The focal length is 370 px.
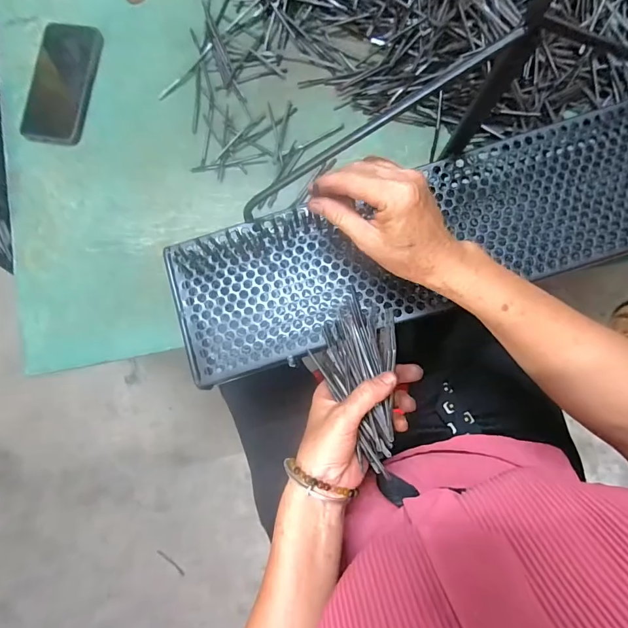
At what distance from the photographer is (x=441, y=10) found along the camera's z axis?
440 millimetres

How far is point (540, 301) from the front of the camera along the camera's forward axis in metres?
0.283

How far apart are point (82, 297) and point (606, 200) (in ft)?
1.913

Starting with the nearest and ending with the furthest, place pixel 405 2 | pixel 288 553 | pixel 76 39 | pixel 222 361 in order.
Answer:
1. pixel 288 553
2. pixel 222 361
3. pixel 405 2
4. pixel 76 39

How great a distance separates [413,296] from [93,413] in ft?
3.366

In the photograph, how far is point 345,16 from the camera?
1.555ft

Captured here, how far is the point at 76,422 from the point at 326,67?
107.2 centimetres

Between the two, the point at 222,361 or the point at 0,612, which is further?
the point at 0,612

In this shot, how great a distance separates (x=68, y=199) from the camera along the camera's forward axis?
470 mm

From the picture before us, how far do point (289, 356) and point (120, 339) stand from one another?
9.08 inches

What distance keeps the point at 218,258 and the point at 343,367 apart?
161 mm

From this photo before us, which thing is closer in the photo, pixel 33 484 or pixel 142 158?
pixel 142 158

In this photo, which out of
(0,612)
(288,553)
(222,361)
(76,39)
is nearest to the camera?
(288,553)

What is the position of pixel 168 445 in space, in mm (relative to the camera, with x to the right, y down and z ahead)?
(-411, 372, 1042)

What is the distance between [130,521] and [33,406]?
0.414m

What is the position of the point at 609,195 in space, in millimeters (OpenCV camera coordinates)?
(283, -114, 354)

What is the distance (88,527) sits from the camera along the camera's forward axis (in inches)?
41.34

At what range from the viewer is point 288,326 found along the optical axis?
0.354 meters

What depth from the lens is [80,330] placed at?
0.444 metres

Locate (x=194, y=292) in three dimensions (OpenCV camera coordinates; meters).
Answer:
(-0.117, -0.021, 0.362)

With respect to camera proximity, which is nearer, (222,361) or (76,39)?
(222,361)

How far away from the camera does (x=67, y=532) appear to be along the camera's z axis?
3.444ft

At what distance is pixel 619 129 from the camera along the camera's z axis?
0.361m
